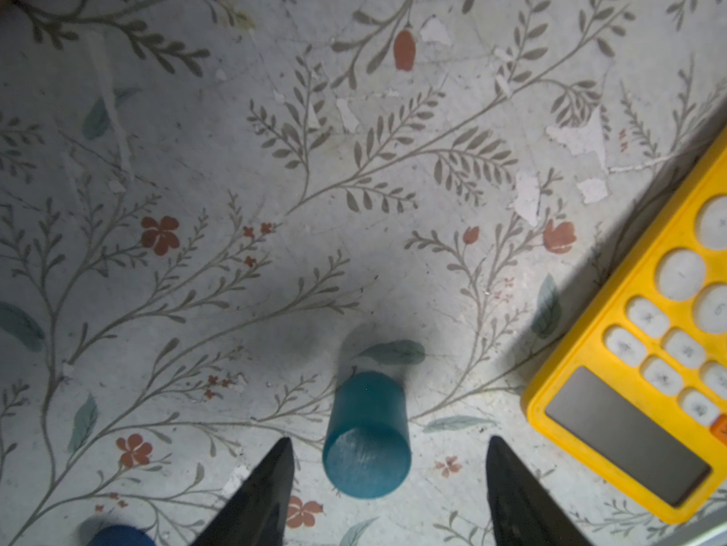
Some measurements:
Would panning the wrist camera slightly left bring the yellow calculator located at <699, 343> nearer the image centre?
No.
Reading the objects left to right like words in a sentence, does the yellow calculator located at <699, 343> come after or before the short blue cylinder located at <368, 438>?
After.
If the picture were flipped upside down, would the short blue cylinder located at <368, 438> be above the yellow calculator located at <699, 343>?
Yes.
